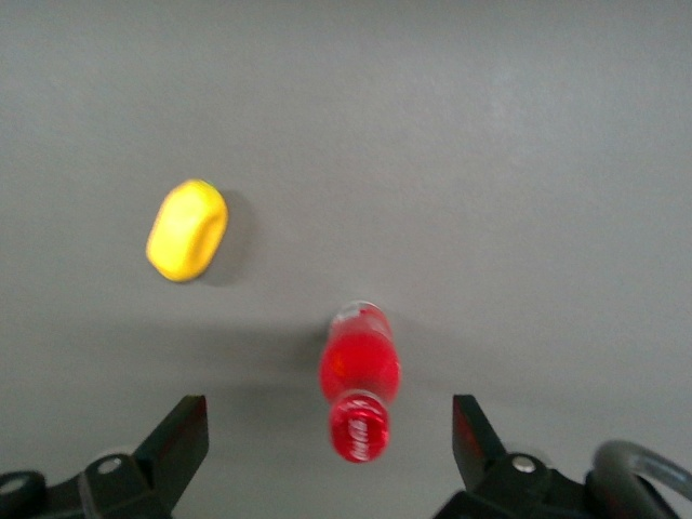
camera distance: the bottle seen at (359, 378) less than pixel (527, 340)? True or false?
True
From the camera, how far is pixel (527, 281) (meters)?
It's 0.362 meters away.
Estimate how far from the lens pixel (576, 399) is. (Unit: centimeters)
Roughly 37.1 centimeters.
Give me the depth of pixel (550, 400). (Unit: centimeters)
The depth is 37.1 centimeters.
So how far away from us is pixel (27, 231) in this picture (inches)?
Pixel (27, 231) sits about 13.9 inches away.
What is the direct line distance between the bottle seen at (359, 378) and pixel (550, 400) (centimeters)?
24.4 centimeters
